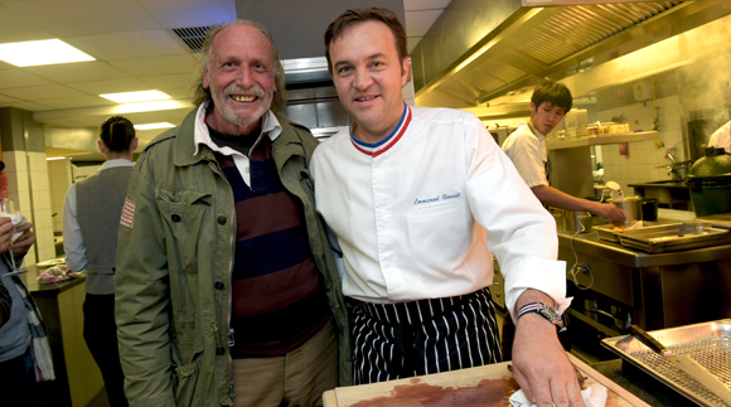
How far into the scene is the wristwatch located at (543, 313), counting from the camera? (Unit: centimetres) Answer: 90.5
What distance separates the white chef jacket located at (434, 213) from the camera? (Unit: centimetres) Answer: 112.0
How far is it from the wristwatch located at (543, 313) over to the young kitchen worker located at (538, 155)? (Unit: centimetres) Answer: 158.9
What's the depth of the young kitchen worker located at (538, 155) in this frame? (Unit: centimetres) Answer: 237.4
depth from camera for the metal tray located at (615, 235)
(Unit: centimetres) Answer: 202.0
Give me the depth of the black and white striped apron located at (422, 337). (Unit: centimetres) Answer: 114.3
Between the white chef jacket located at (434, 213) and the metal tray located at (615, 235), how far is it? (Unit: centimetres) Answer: 120.1
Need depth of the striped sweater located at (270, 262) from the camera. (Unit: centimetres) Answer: 126.2
